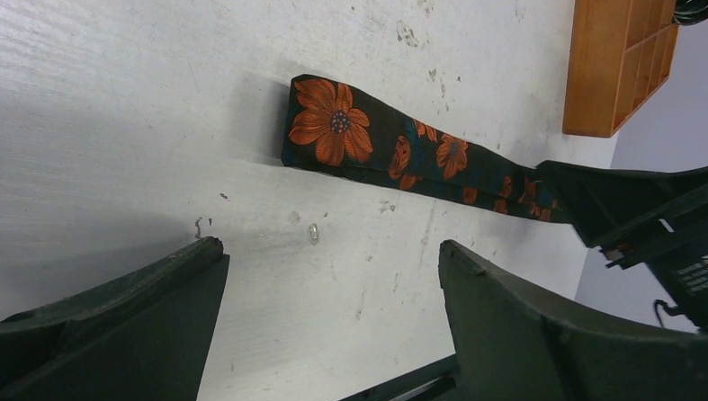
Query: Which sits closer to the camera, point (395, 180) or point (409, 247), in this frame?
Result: point (395, 180)
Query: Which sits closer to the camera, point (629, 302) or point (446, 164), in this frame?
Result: point (446, 164)
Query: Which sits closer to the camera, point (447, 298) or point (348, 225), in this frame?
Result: point (447, 298)
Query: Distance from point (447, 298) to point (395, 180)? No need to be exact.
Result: 107 mm
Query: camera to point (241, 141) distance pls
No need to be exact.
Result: 159 mm
